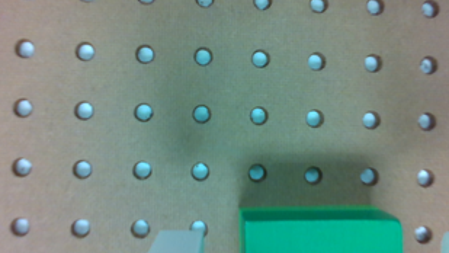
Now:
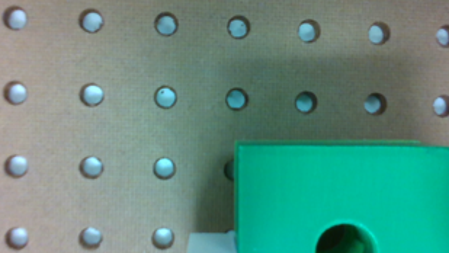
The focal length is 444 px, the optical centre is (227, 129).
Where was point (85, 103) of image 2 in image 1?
[136, 177]
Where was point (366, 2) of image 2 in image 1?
[361, 95]
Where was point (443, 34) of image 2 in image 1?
[425, 119]
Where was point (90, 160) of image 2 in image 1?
[139, 222]
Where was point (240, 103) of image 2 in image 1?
[260, 175]
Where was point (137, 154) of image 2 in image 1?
[177, 218]
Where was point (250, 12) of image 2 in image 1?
[268, 104]
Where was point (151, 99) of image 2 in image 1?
[189, 173]
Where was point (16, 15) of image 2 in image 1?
[84, 108]
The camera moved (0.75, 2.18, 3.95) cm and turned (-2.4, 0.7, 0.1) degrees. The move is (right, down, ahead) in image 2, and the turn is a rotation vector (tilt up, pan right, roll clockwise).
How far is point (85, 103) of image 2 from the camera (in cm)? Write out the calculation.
In image 1: (136, 177)
Lens distortion: small
With the camera's turn undone = (136, 177) rotated by (2.4, -0.7, -0.1) degrees = (131, 159)
Parallax in y = 159 - 103 = 56 px
Pixels from centre = 159 - 129 = 30 px
Depth = (focal length * move down - pixels from centre * move ahead) / parallax = (444 * 2.18 - 30 * 3.95) / 56 = (967.92 - 118.5) / 56 = 849.42 / 56 = 15.2 cm
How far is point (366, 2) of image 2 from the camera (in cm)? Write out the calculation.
In image 1: (361, 95)
Lens distortion: small
With the camera's turn undone = (361, 95) rotated by (2.4, -0.7, -0.1) degrees = (356, 76)
Parallax in y = 76 - 2 = 74 px
Pixels from centre = 76 - 129 = -53 px
Depth = (focal length * move down - pixels from centre * move ahead) / parallax = (444 * 2.18 - (-53) * 3.95) / 74 = (967.92 - (-209.35)) / 74 = 1177.27 / 74 = 15.9 cm
